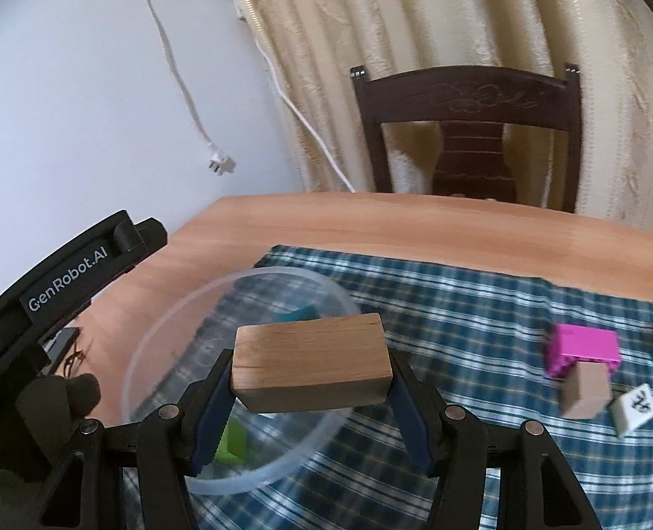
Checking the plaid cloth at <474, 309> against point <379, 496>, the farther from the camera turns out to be the plaid cloth at <474, 309>.
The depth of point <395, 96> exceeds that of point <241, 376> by 32 centimetres.
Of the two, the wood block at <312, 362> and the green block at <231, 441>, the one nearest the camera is the wood block.
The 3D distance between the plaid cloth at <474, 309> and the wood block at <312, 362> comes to 18 centimetres.
